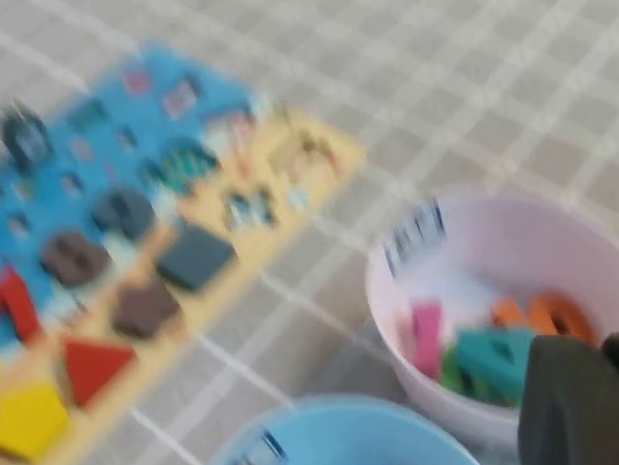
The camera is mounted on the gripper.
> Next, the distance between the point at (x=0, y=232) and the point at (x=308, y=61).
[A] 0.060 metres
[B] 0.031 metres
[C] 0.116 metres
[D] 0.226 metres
D
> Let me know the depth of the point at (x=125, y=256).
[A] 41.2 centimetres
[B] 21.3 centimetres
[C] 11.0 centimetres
A
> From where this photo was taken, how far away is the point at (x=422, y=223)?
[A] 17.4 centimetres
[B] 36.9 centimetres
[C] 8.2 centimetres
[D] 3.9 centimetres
B
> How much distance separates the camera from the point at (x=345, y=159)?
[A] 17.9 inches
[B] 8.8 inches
A
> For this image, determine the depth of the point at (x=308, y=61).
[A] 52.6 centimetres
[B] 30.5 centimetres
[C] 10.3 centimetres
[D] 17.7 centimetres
A
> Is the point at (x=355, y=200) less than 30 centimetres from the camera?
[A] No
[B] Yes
A
